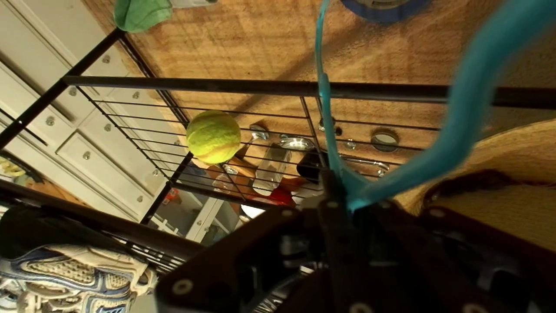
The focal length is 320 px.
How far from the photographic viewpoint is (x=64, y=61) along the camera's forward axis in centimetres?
156.3

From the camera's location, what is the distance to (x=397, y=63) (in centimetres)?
39.8

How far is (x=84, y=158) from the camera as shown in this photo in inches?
65.66

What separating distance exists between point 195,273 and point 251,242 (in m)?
0.020

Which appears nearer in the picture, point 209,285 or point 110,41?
point 209,285

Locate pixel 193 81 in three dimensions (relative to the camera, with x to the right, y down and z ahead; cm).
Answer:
(-9.7, -8.6, 35.8)

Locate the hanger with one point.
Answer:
[460, 113]

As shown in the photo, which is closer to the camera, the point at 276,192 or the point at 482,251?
the point at 482,251

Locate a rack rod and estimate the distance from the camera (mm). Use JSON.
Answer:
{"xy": [216, 87], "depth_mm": 343}

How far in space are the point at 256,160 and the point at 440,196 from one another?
0.477 m

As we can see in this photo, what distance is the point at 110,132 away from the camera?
1778mm

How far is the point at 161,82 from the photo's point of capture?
38.5 cm

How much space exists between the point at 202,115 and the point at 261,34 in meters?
0.163

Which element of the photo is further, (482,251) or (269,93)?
(269,93)

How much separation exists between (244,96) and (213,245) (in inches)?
19.27

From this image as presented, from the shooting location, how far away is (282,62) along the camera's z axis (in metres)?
0.473

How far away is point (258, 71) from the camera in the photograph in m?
0.508

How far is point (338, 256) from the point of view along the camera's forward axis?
0.090 m

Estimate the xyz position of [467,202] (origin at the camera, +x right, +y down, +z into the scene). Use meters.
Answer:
(0.170, 0.041, 0.289)
